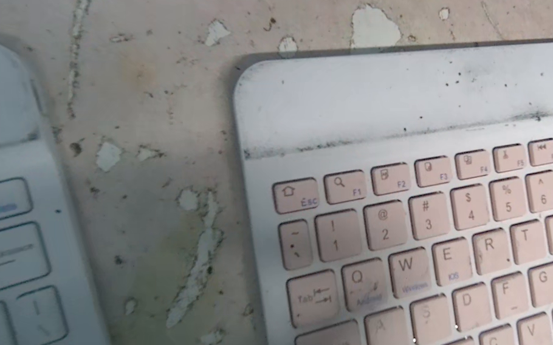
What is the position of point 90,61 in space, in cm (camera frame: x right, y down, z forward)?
(-5.2, -3.1, 13.6)

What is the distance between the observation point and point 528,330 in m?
0.142

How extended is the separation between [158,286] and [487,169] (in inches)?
4.59

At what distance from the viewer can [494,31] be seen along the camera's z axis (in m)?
0.142

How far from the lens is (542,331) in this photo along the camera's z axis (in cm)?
14.2

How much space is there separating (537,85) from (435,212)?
0.065 meters

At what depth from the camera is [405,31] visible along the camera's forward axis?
0.460ft

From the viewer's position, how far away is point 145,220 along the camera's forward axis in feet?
0.448

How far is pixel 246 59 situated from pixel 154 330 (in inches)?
3.22

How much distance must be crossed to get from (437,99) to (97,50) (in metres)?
0.109

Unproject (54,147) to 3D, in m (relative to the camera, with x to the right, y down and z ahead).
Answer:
(-0.060, -0.007, 0.135)

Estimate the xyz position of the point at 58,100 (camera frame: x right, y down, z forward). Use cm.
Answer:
(-6.0, -2.0, 13.6)

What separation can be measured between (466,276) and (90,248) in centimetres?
12.1

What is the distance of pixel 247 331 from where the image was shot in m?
0.138

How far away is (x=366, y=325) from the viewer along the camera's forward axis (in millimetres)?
139

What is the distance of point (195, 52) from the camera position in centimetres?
13.7

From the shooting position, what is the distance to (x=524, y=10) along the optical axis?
0.468 ft

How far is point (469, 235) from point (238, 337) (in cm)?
8.6
